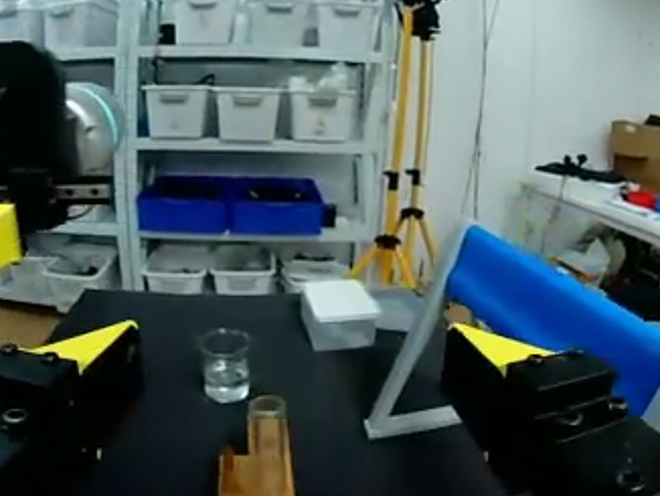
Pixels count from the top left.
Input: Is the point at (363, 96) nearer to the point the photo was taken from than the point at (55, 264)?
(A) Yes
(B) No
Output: (B)
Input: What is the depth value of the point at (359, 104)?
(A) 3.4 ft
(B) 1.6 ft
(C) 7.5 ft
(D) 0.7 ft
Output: (C)
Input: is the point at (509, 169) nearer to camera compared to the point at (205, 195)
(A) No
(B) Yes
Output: (A)
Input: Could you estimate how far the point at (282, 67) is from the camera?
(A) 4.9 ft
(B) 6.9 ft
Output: (B)
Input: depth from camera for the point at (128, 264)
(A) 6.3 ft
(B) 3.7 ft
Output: (A)
